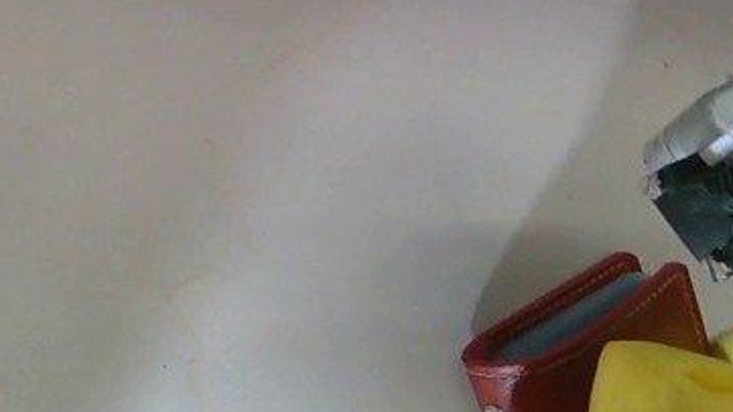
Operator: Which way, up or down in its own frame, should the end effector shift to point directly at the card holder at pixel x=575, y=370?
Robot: Down
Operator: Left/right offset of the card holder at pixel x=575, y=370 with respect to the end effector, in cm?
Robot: Right: 8.1 cm
